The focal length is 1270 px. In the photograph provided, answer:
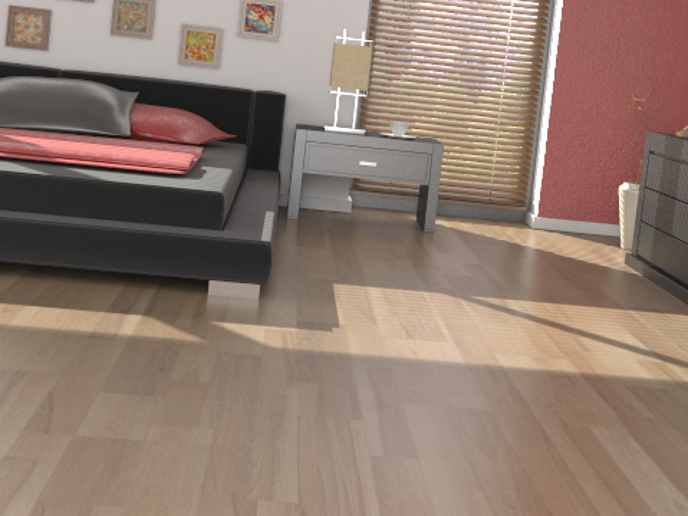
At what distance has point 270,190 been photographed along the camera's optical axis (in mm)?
5433

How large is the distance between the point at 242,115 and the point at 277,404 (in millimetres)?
3454

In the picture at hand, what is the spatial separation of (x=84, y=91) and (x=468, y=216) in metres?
2.22

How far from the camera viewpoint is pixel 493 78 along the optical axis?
674 cm

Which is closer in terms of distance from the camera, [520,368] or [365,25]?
[520,368]

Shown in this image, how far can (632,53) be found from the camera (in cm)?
651

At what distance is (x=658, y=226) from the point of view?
5274mm

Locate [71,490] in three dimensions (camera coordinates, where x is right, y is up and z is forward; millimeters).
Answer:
(-465, -396, 2274)

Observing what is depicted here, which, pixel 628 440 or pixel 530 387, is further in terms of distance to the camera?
pixel 530 387

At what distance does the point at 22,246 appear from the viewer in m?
3.99

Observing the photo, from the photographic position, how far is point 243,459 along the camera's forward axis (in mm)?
2523

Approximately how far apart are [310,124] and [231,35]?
59 centimetres

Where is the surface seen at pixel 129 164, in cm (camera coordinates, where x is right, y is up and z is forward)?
(-74, 33, 447)

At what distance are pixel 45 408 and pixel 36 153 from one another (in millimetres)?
1895

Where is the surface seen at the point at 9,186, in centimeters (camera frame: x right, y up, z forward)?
(-105, 23, 412)

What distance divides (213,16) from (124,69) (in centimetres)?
51

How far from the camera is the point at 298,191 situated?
6.02 meters

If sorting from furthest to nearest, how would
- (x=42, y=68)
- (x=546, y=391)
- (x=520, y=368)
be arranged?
(x=42, y=68) > (x=520, y=368) > (x=546, y=391)

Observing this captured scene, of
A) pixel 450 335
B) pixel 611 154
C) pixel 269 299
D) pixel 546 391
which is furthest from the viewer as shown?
pixel 611 154

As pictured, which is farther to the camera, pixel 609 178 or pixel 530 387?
pixel 609 178

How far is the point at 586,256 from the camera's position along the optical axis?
5.79 m

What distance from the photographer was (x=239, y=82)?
20.9ft

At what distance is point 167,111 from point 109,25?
0.79 m
